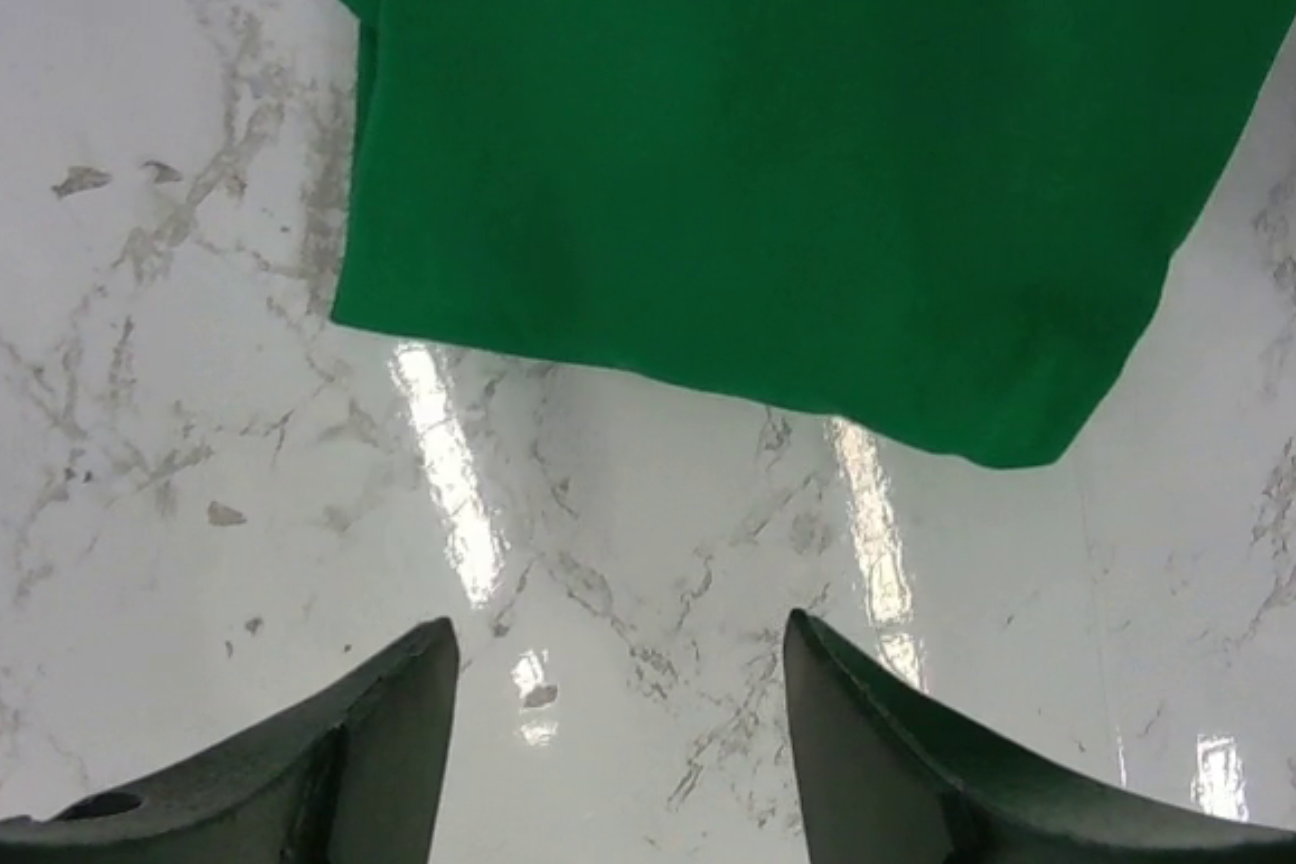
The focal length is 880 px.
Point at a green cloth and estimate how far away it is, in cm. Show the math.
Location: (885, 209)
Edge pixels: (350, 229), (1187, 229)
Size in the image = 1187 - 350 = 837 px
Physical size ≈ 19.9 cm
Distance from the camera = focal length × physical size / size in the image = 880 × 19.9 / 837 = 20.9 cm
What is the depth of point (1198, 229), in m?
0.230
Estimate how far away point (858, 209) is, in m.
0.203
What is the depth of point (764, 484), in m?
0.247
